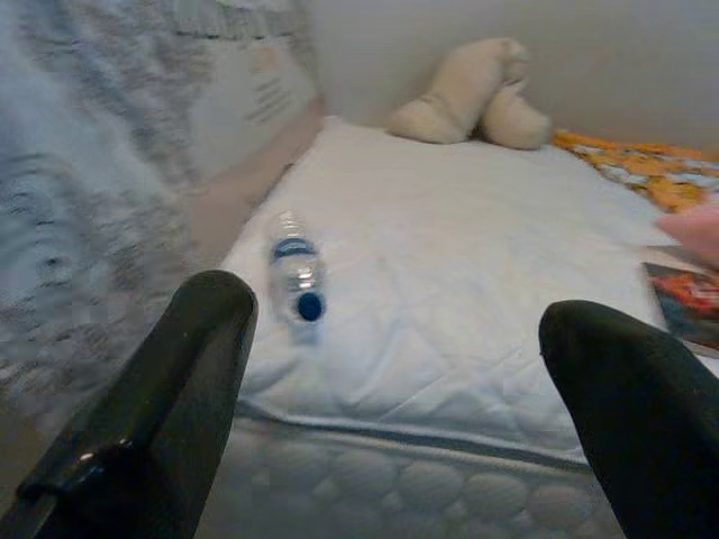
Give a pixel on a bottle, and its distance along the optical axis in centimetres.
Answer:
column 294, row 275, 47.9cm
